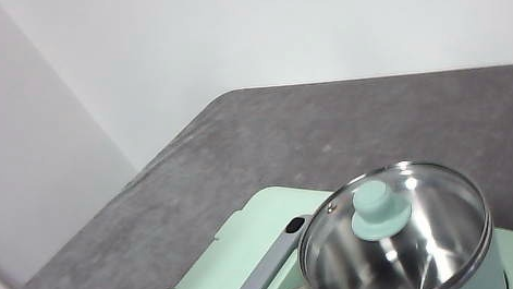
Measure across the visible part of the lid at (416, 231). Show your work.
True span ≈ 15.3 cm
Endpoints: (302, 270), (487, 208)
Apparent span = √((487 - 302)² + (270 - 208)²) = 195 px
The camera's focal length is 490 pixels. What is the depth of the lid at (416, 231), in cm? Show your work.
Depth = focal length × true span / apparent span = 490 × 15.3 / 195 = 38.4 cm
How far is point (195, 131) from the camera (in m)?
1.042
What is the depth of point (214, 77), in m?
1.137
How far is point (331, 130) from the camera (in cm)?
82.5
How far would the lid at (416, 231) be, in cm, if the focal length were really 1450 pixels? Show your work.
Depth = focal length × true span / apparent span = 1450 × 15.3 / 195 = 113.8 cm
